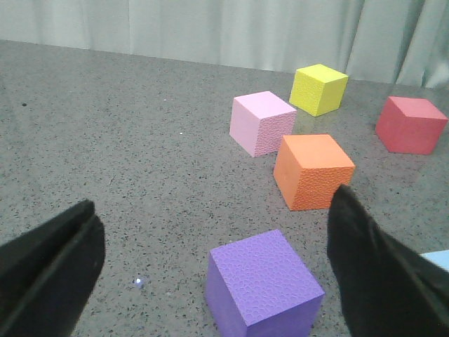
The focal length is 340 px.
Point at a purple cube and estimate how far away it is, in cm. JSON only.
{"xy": [264, 294], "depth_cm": 22.5}
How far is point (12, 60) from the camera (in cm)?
62.5
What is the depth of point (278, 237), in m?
0.27
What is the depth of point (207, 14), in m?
0.66
